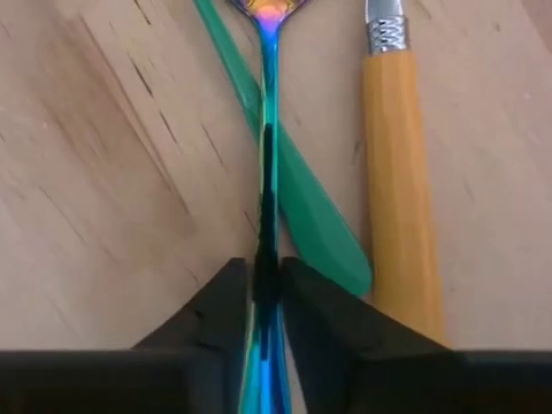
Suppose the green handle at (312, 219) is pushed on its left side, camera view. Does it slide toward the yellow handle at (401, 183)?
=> yes
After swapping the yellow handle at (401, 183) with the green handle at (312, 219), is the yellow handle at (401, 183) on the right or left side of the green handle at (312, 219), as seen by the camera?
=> left
